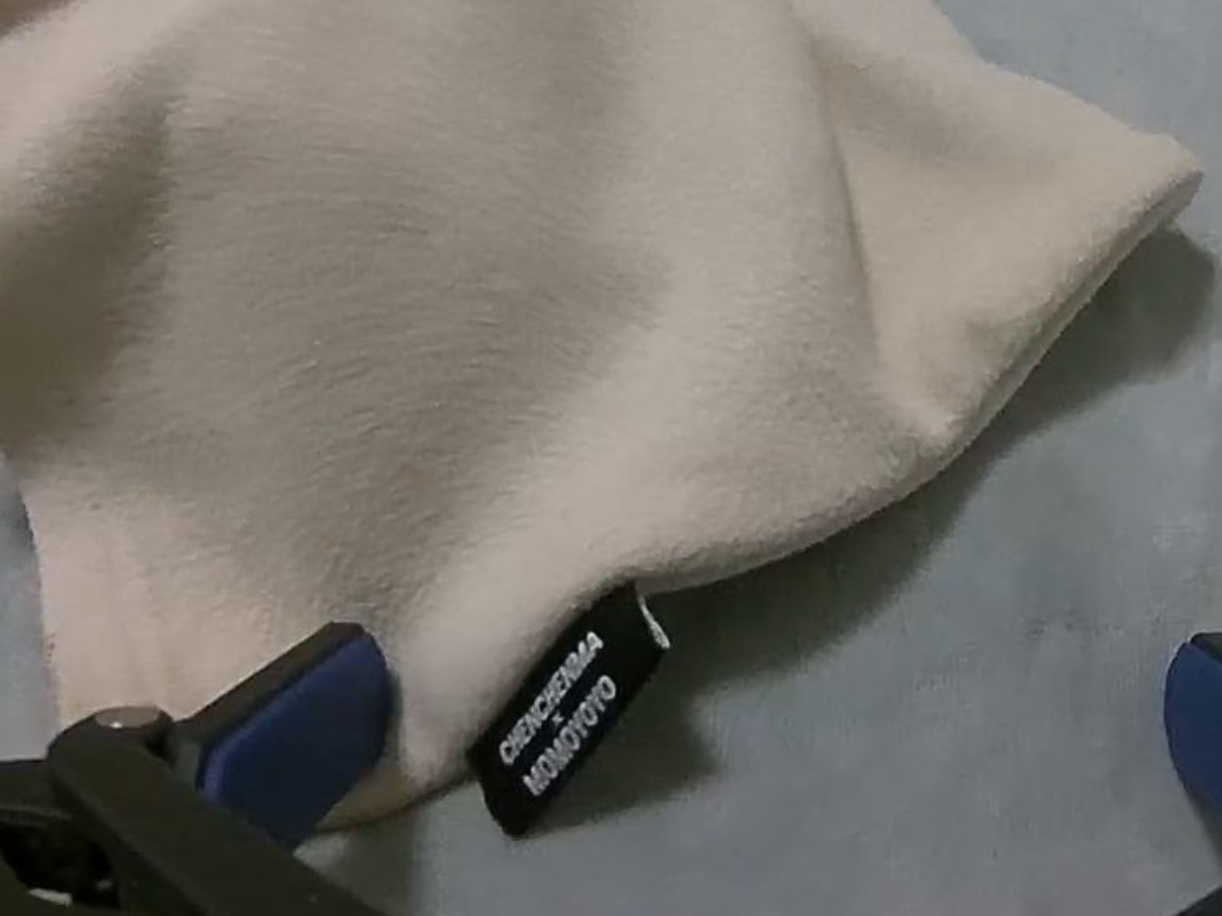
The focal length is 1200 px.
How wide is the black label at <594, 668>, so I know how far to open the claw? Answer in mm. Something like 12 millimetres.
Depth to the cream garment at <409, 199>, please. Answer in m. Depth: 0.151 metres.
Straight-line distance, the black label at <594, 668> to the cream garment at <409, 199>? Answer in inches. Around 2.6 inches.
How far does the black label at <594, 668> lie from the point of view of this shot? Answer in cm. Roughly 13.6 centimetres.
